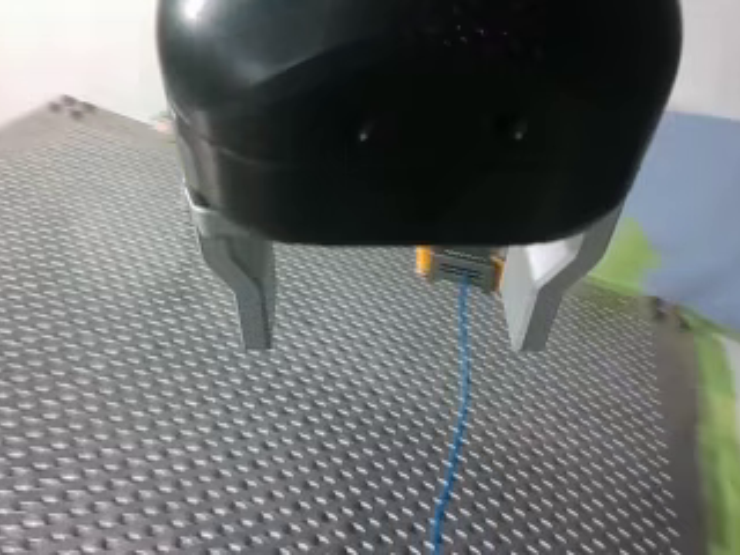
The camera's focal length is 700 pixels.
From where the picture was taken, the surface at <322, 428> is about 54.8 centimeters away.
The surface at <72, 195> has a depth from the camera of 73.3 centimeters.
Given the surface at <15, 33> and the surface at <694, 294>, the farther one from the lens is the surface at <15, 33>.
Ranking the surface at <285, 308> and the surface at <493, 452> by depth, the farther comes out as the surface at <285, 308>.
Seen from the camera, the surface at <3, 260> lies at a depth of 62.0 centimeters.
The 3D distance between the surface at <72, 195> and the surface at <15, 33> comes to 74.9 centimeters.
